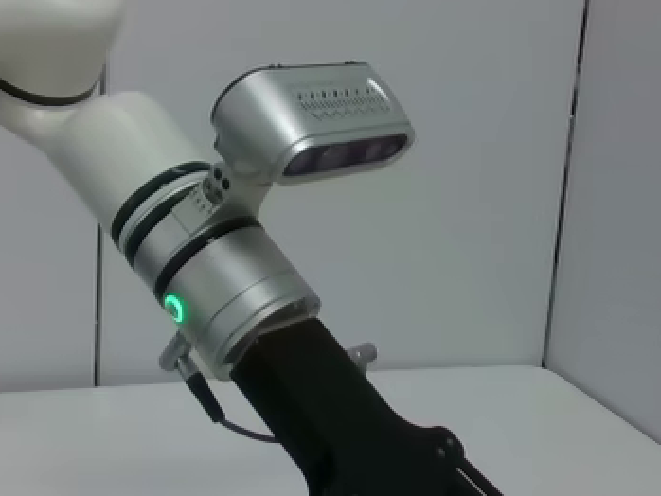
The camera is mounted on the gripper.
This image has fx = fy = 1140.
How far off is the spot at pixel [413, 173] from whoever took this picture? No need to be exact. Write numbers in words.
nine hundred seventy millimetres

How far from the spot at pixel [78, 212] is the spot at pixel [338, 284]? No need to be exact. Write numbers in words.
two hundred twenty-five millimetres

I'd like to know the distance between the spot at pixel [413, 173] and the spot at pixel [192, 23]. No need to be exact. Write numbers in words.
two hundred twenty-five millimetres

